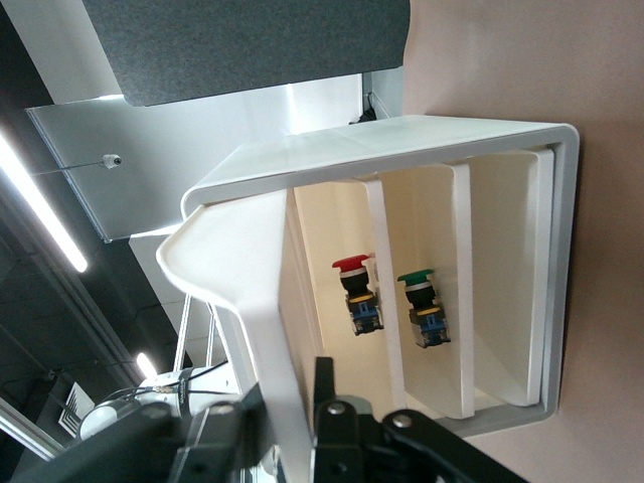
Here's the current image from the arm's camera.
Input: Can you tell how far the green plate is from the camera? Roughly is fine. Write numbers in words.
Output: no green plate in this image
Input: Can you tell if point [235, 222] is more than 8.4 centimetres away from the camera? Write 1 for yes and 0 for no.
Output: 1
Input: Distance of point [538, 430] from the lens? Roughly is fine. Write numbers in words.
Output: forty-one centimetres
Input: Please give distance of point [206, 238] from the red-capped button at [355, 292]. Roughly is fine. Write numbers in words.
Output: twenty-four centimetres
Input: Where in the image can you see the green-capped button?
Output: [421, 300]
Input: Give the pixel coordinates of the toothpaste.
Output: not visible
